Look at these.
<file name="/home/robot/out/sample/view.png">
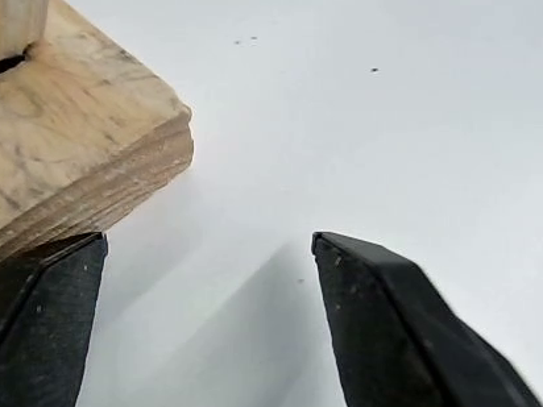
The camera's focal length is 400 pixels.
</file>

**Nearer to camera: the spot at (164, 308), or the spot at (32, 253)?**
The spot at (32, 253).

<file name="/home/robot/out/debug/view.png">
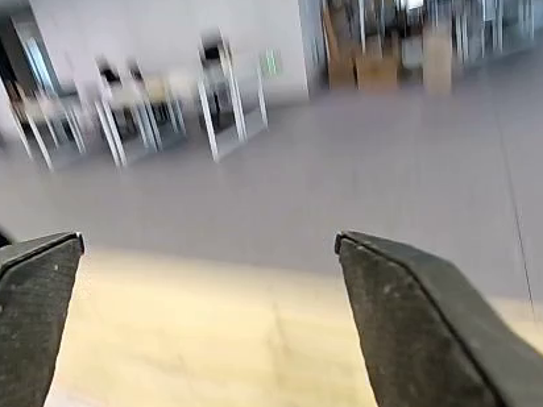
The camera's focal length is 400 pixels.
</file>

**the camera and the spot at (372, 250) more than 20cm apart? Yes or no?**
No.

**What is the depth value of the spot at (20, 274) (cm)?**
6.6cm.

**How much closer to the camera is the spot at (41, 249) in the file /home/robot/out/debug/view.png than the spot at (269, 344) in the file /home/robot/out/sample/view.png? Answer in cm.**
2.9cm.

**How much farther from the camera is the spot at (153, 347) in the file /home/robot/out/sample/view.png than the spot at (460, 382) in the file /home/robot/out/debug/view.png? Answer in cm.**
3.6cm.

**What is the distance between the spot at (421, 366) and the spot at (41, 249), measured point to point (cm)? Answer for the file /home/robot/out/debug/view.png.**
7.4cm.

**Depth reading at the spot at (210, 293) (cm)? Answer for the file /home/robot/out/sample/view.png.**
10.9cm.

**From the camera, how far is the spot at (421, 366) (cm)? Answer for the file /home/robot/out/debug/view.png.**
6.9cm.

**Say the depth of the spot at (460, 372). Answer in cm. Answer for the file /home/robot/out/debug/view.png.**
6.2cm.

